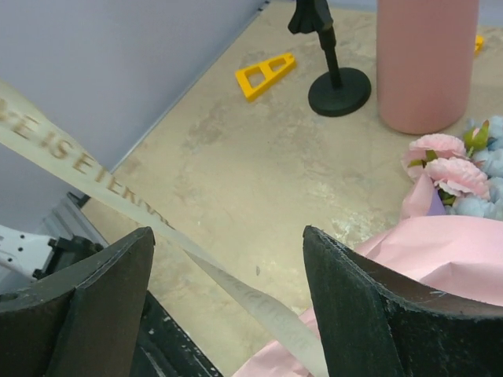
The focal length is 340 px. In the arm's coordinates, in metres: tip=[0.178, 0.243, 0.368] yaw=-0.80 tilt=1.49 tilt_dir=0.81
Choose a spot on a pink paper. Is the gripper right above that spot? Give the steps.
Pink paper: at (482, 259)
Spot straight below the gripper: below the picture
Offset right in the picture: about 0.148 m
Offset up in the picture: about 0.065 m
Picture right, in the arm's axes = (cos(yaw), sin(yaw)) = (cos(-0.80), sin(-0.80)) = (0.697, -0.717)
Picture up, in the arm's axes = (-sin(yaw), cos(yaw)) = (0.717, 0.697)
Move = offset right * picture right + offset up * picture up = 0.148 * (0.697, -0.717) + 0.065 * (0.717, 0.697) = (0.150, -0.061) m
Target = tip + move = (0.178, 0.243) + (0.150, -0.061) = (0.328, 0.182) m
Length of the move = sqrt(0.150^2 + (-0.061)^2) = 0.162 m
Lined up (within 0.02 m)? 0.162 >= 0.02, so no
